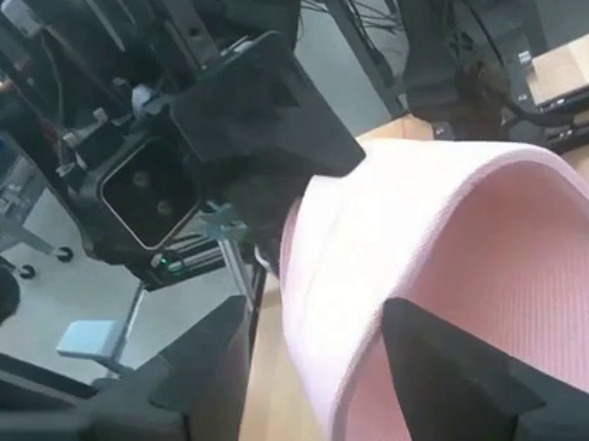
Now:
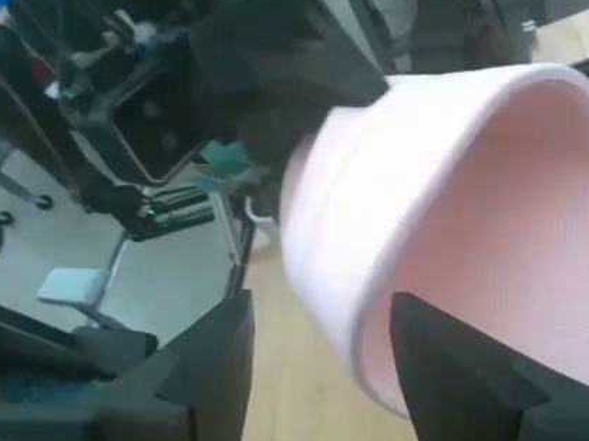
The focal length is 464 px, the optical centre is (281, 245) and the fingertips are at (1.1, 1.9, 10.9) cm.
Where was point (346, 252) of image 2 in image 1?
[340, 318]
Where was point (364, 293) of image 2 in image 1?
[357, 356]
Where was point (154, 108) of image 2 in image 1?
[144, 178]
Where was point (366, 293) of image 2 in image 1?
[359, 356]
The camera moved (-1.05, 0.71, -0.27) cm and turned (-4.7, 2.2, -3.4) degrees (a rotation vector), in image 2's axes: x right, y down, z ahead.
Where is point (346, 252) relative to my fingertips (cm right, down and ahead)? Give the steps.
Same point in image 1: (340, 318)
Lens distortion: small
Without the rotation = (340, 318) rotated by (4.7, -2.2, 3.4) degrees = (318, 282)
Disparity in y = 282 - 252 = 30 px
Pixels from centre = 282 - 245 = 37 px
Depth = (focal length * move down - pixels from centre * move ahead) / disparity = (464 * 0.71 - 37 * (-0.27)) / 30 = (329.44 - (-9.99)) / 30 = 339.43 / 30 = 11.3 cm
Right of the camera = (x - centre x) * depth / focal length = (346 - 281) * 11.3 / 464 = 1.6 cm
Down from the camera = (y - centre y) * depth / focal length = (252 - 245) * 11.3 / 464 = 0.2 cm
Offset = (right, down, depth) - fingertips = (1.6, 0.2, 11.3) - (1.1, 1.9, 10.9) = (0.5, -1.7, 0.4) cm
Between the fingers? maybe
